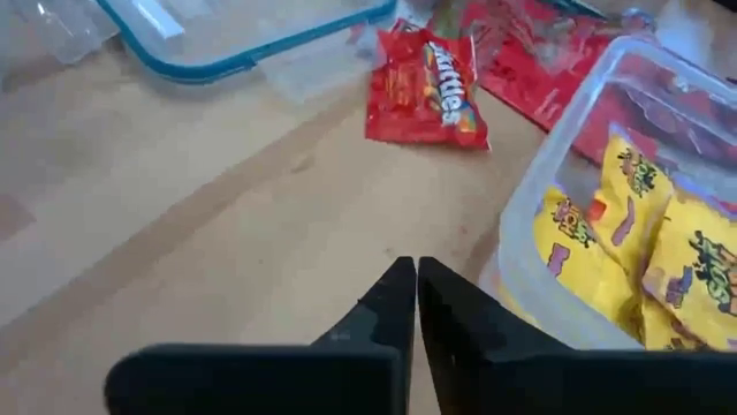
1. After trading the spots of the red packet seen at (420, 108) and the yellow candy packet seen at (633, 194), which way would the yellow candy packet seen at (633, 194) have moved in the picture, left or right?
Left.
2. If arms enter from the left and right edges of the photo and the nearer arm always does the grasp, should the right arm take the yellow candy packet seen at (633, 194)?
Yes.
